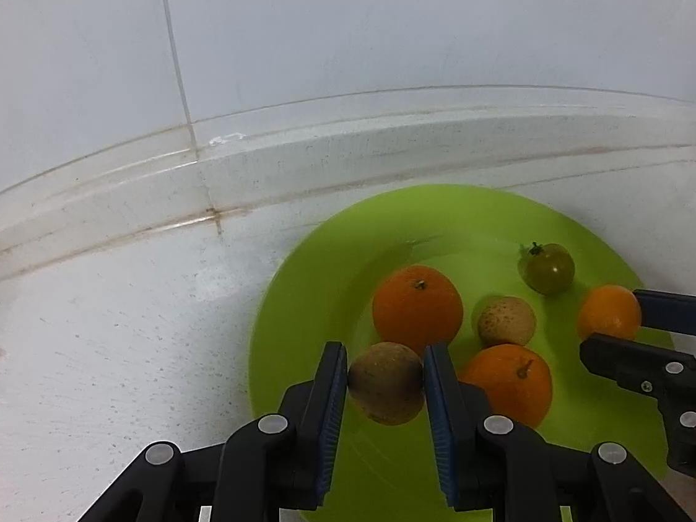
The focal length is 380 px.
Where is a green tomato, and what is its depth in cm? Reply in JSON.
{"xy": [549, 268], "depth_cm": 19.0}
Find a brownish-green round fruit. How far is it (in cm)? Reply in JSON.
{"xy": [387, 371], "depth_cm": 11.7}
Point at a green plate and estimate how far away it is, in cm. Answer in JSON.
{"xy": [384, 511], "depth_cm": 12.0}
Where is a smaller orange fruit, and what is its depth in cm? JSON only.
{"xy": [611, 310], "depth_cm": 14.7}
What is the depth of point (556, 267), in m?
0.189
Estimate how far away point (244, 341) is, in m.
0.179
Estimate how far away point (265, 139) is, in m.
0.218
